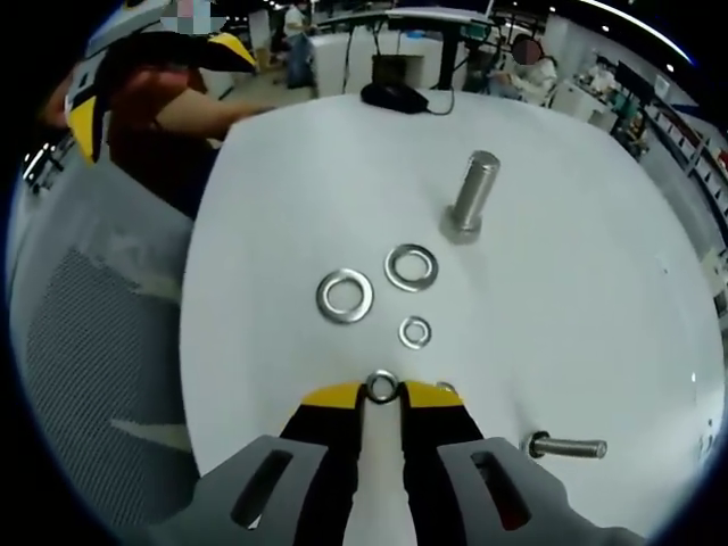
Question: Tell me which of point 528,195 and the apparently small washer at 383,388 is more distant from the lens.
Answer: Point 528,195

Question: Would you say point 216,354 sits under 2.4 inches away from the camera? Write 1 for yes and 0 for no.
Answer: 0

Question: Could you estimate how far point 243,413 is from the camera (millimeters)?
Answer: Approximately 114 millimeters

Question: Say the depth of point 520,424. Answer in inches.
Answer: Approximately 4.2 inches

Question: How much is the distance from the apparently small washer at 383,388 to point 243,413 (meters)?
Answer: Approximately 0.087 meters

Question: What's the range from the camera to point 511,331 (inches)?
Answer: Approximately 5.4 inches

